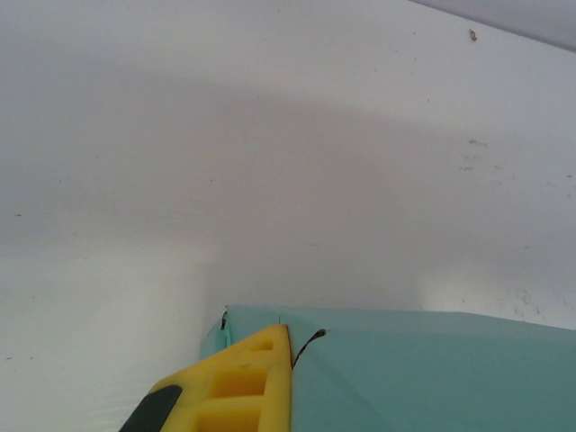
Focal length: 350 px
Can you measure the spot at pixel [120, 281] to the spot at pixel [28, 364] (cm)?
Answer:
5.1 cm
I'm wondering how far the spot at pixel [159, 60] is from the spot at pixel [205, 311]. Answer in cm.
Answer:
15.6 cm
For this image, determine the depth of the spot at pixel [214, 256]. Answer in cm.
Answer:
20.1 cm
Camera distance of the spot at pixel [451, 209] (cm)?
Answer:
27.5 cm
